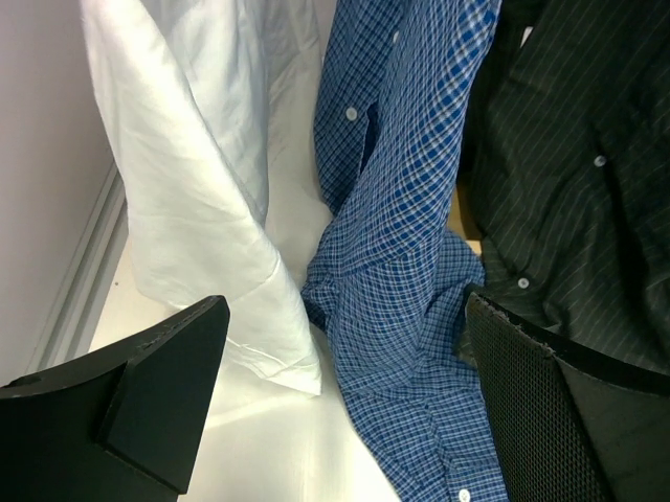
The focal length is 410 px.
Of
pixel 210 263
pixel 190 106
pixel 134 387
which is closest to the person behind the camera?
pixel 134 387

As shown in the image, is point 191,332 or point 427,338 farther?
point 427,338

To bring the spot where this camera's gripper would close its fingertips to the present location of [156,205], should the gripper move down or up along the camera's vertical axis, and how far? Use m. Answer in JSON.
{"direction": "up", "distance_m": 0.043}

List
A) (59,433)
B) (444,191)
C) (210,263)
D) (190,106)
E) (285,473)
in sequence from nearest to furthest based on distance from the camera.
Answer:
(59,433) < (190,106) < (444,191) < (210,263) < (285,473)

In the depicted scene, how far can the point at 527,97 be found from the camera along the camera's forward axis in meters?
0.467

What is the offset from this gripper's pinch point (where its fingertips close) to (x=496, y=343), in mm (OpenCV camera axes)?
(44, 8, -31)

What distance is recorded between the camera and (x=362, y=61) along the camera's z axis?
385 millimetres

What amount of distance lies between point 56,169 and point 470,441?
0.528 m

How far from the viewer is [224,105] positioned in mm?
268

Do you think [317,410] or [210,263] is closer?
[210,263]

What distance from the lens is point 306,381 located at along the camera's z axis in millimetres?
384

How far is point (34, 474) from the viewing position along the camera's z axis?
6.3cm

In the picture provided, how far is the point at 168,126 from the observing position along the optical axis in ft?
0.531

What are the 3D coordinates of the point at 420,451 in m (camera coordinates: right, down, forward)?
(0.080, 0.200, 0.406)

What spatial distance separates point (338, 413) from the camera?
1.373ft

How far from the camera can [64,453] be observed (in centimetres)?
6.6

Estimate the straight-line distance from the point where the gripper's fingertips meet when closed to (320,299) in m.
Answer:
0.197

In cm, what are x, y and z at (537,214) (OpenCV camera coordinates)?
(23.0, -4.3, 47.4)

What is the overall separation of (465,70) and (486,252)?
0.351 meters

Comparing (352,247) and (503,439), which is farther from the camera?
(352,247)

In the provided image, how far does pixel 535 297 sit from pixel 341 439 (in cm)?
26.3

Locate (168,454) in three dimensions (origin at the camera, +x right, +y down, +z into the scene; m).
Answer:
(-0.043, 0.051, 0.101)

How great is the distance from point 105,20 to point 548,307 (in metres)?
0.440

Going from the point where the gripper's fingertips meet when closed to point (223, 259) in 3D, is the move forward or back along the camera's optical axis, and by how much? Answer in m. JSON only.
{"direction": "forward", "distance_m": 0.088}

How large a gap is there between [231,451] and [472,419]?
247 millimetres

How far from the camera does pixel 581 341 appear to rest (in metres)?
0.406

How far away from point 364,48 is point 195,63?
19.2 cm
